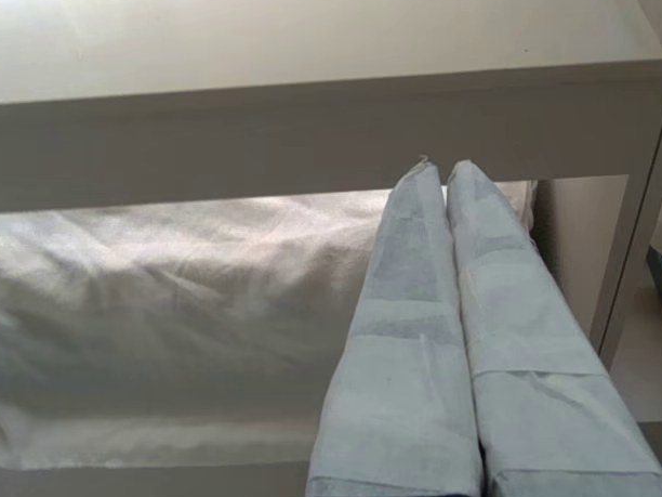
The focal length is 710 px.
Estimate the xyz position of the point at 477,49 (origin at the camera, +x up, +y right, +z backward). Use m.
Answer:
(0.126, 0.093, -0.438)

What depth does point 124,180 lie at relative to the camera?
0.501m

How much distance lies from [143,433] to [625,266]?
0.565 meters

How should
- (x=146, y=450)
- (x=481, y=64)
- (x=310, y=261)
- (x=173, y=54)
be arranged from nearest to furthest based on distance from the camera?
1. (x=481, y=64)
2. (x=173, y=54)
3. (x=310, y=261)
4. (x=146, y=450)

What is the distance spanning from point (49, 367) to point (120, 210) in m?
0.201

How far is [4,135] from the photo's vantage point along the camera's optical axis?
47.3 cm

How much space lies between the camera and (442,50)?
1.451 feet

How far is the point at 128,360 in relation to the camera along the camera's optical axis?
82.8 centimetres

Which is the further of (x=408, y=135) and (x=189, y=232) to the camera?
(x=189, y=232)

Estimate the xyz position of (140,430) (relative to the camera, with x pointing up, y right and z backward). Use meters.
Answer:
(-0.208, -0.218, -0.839)

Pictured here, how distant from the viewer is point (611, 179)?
54.0 cm

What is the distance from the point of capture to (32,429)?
85.6 cm

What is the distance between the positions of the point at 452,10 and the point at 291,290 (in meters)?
0.376

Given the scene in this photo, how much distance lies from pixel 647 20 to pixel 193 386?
0.613 meters

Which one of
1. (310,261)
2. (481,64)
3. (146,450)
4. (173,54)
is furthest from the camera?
(146,450)

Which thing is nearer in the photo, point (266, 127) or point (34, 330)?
point (266, 127)

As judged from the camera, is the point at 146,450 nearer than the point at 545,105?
No

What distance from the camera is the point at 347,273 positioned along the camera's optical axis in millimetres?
744

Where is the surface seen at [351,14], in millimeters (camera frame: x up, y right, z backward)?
(161, 15, -483)

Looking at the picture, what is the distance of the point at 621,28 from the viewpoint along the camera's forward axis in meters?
0.434

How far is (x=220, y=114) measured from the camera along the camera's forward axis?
1.492 feet

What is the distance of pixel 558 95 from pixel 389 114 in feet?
0.354

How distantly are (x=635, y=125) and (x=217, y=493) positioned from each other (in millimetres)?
687
